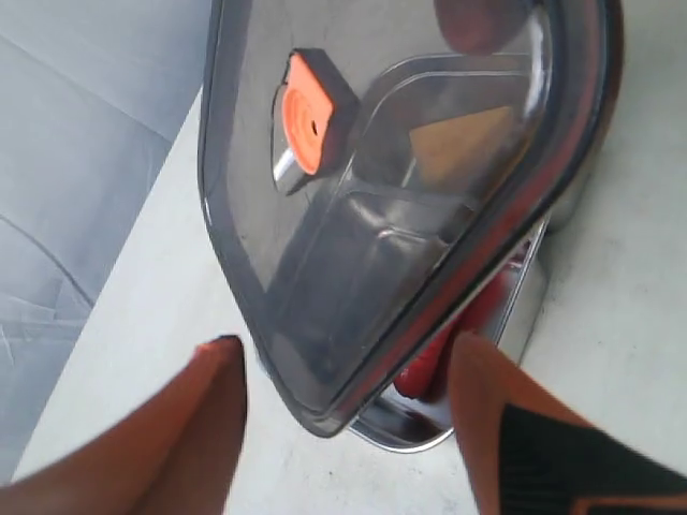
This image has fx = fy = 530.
Any idea how far the spot at pixel (286, 436) is from the spot at pixel (45, 497) in cm? Roughly is fine. Write numbers in words. -> thirty-one centimetres
I'd like the distance from the camera to the spot at pixel (668, 311). In cm, please. Roughly is fine. Write numbers in words. -> twenty-five centimetres
Verify: the spot at pixel (286, 436) has smaller depth from the camera than the spot at pixel (156, 144). (yes/no) -> yes
What's farther from the viewpoint: the spot at pixel (45, 497) or the spot at pixel (249, 479)? -> the spot at pixel (249, 479)
